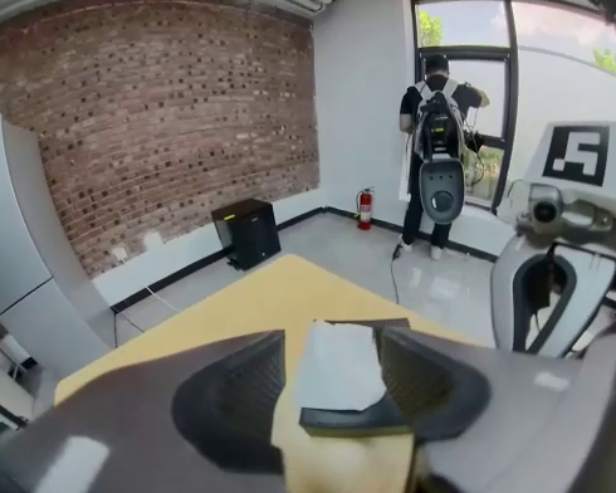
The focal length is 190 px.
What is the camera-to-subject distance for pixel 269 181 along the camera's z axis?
6.326 ft

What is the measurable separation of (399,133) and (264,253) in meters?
1.64

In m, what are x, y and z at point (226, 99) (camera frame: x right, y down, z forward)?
(-0.732, -1.234, 1.324)

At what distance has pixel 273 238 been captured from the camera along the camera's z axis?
1.69 meters

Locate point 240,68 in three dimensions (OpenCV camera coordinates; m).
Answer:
(-0.647, -1.548, 1.254)

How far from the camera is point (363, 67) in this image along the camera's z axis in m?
1.33

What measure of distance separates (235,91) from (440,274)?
2344 millimetres

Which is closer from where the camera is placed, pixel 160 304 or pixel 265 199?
pixel 160 304

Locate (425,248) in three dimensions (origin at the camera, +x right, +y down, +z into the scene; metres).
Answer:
(1.114, 0.030, 1.600)

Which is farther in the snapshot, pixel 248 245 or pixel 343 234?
pixel 343 234

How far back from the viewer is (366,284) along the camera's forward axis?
1346mm

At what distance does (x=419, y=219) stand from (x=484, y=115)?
1158 millimetres

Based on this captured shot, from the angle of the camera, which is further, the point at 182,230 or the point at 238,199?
the point at 238,199

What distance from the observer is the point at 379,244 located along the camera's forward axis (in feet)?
5.75

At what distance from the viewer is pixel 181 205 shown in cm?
143.7

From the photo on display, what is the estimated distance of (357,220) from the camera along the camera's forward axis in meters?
2.20

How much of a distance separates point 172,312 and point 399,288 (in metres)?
1.68

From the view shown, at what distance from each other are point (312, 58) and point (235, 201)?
6.124 ft

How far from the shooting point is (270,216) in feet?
5.21

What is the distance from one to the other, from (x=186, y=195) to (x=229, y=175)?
0.42m

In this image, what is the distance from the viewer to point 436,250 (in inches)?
55.17
